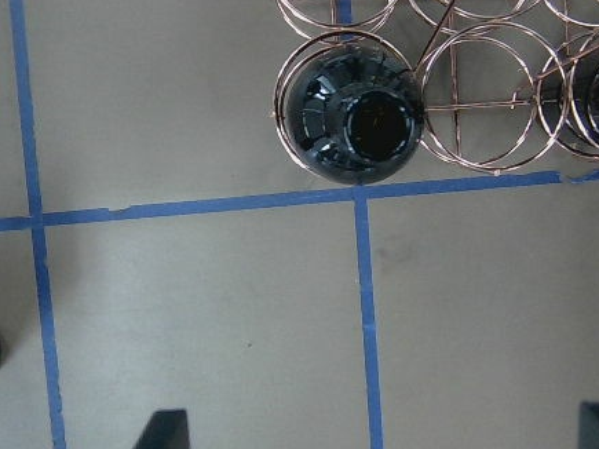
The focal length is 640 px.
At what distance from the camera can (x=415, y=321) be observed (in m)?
0.492

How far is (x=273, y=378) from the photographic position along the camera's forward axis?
50.2cm

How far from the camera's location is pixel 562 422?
498 mm

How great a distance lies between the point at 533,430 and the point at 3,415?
411 mm

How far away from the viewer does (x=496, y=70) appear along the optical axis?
46.6 centimetres

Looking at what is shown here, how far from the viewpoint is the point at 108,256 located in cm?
49.5

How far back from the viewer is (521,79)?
465 millimetres

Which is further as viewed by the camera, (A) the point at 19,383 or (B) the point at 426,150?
(A) the point at 19,383

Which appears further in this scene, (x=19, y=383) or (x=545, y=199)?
(x=19, y=383)

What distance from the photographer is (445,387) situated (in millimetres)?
498

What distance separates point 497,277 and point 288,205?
0.557ft

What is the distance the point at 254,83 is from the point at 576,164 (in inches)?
9.92

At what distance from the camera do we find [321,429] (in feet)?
1.659

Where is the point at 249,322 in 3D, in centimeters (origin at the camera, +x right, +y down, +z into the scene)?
(-3.8, 7.5, 49.7)

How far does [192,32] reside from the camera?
0.471 meters

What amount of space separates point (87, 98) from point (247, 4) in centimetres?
13.8

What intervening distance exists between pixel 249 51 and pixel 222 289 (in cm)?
18.2

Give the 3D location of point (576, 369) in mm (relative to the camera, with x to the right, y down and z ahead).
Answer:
(215, 113, 492)

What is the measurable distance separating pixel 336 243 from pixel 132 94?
0.190 m

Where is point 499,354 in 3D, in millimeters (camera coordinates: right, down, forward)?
(155, 101, 493)

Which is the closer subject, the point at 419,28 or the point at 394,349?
the point at 419,28
